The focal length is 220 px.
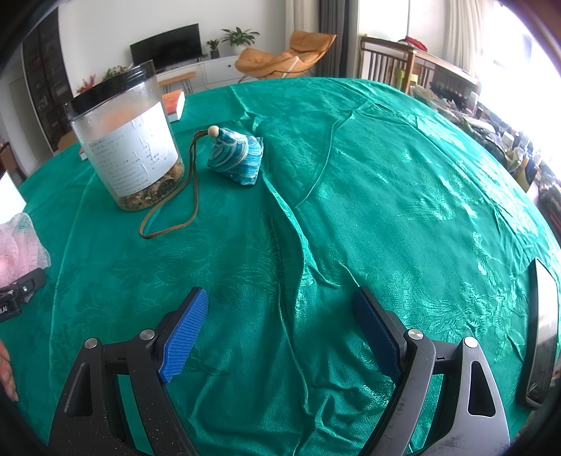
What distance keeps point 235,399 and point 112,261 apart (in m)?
0.135

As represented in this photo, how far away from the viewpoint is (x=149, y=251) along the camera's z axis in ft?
0.451

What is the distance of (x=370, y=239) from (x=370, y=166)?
0.090 m

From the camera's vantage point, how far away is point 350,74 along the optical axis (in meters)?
1.813

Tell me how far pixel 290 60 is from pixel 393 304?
180.8cm

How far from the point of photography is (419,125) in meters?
0.266

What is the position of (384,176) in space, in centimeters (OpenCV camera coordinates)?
(10.0, -5.2, 18.0)

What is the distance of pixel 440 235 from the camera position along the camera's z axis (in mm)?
137

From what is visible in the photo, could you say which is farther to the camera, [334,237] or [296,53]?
[296,53]

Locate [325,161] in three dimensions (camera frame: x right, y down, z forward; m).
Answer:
(0.045, -0.066, 0.192)

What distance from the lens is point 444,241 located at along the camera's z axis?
0.134 m

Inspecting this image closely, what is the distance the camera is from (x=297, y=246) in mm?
127

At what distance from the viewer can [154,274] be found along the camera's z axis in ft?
0.413

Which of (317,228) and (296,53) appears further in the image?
(296,53)

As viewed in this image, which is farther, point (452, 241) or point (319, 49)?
point (319, 49)

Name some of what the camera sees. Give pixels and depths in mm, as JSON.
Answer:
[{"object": "blue striped pouch", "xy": [236, 158], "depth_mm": 160}]

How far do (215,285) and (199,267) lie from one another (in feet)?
0.058

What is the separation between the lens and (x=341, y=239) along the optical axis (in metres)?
0.138
